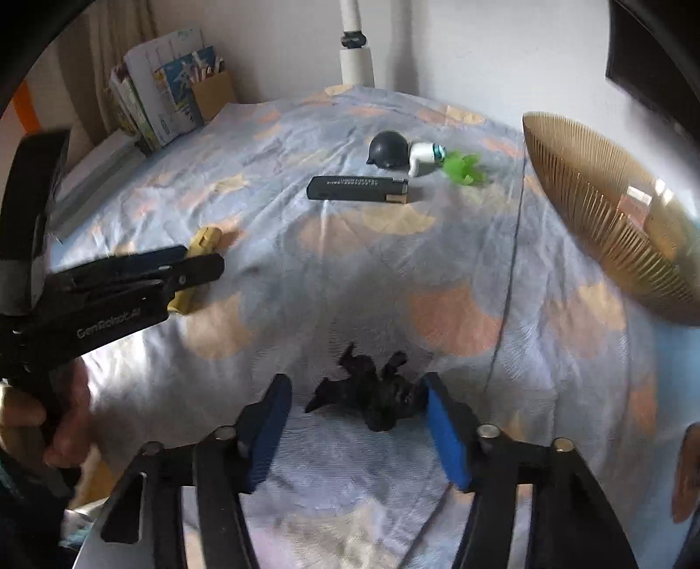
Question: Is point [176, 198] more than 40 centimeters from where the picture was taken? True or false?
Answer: false

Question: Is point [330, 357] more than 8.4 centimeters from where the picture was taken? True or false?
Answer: true

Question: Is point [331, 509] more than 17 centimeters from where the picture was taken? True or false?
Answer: false

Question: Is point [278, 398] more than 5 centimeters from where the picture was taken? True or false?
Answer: true

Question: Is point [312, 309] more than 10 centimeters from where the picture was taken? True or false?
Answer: true

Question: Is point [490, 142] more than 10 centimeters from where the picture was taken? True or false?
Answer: true

